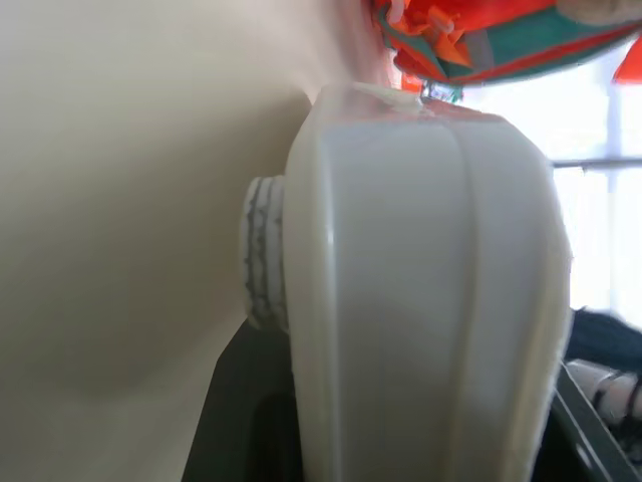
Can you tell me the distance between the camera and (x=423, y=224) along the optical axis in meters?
0.054

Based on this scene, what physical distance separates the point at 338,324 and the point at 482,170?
0.030m

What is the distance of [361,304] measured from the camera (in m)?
0.055

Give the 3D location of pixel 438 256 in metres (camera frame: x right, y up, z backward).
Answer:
(0.016, -0.002, -0.054)

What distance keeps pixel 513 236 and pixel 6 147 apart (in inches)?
2.94

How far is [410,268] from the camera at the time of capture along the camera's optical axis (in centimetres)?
5.4

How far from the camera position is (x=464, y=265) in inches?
2.16

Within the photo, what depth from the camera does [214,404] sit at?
62mm

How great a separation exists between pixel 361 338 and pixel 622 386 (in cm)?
41.9

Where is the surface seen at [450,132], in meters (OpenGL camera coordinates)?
(0.019, 0.017, -0.059)

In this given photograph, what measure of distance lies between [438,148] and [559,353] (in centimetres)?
3.6

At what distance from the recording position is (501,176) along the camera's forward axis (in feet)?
0.185

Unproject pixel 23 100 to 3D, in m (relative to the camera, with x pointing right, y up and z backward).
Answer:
(-0.045, 0.021, -0.059)

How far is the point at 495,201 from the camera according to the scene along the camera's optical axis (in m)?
0.055

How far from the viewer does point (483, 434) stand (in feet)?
0.199

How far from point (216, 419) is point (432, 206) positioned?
45 millimetres

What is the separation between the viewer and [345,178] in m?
0.055
